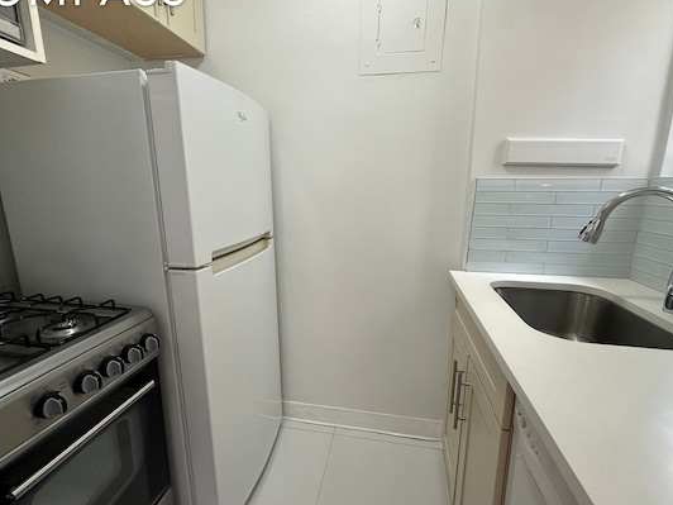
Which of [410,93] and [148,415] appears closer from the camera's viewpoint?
[148,415]

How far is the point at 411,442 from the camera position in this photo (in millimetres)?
1709

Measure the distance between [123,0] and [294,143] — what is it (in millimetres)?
766

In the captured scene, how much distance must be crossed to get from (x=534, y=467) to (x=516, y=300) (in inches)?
33.9

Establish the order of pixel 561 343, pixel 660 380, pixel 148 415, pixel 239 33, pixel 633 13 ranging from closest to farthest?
pixel 660 380 → pixel 561 343 → pixel 148 415 → pixel 633 13 → pixel 239 33

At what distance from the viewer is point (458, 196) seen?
59.1 inches

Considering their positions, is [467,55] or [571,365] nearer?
[571,365]

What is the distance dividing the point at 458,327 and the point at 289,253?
2.86 ft

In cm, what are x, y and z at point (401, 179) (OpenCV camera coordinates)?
(30, -34, 152)

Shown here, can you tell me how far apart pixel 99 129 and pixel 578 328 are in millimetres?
1786

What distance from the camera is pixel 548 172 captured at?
137cm

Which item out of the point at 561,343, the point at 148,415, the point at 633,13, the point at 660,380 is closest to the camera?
the point at 660,380

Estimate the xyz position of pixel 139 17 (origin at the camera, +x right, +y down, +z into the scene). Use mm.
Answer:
(-696, -831, 1148)

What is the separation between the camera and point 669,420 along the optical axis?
0.54 meters

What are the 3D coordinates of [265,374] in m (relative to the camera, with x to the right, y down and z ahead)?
(-0.32, 0.55, 1.47)

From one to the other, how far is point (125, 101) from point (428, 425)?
1882 millimetres

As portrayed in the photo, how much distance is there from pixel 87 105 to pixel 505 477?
147 cm

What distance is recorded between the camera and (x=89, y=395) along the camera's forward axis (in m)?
0.73

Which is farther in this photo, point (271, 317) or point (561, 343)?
point (271, 317)

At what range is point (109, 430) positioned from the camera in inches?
33.2

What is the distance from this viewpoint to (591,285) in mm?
1282

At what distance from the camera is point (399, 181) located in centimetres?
152

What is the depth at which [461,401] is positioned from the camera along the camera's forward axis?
1.24 meters
